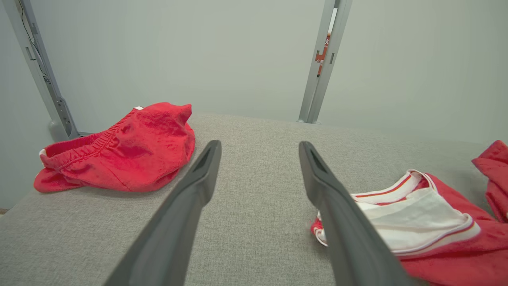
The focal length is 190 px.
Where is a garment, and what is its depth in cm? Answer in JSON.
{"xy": [129, 158], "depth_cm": 24.3}
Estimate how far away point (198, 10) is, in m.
0.598
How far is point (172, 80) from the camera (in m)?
0.709
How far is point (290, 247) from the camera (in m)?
0.198
